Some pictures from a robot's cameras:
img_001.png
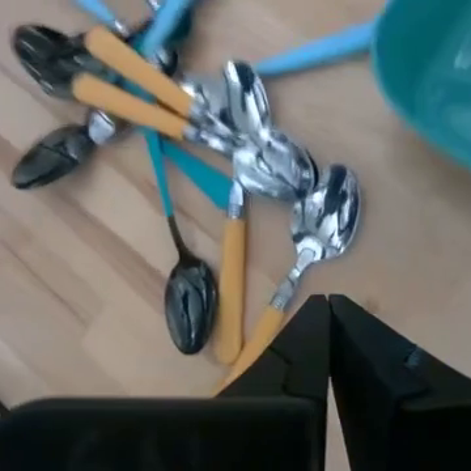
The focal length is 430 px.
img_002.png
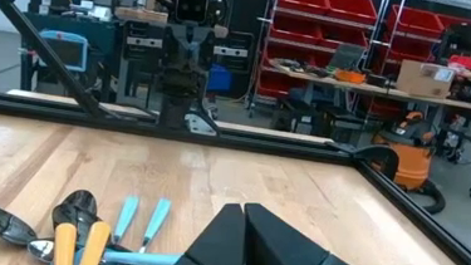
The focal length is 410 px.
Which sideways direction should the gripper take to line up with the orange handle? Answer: left
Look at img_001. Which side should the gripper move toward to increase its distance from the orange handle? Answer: right
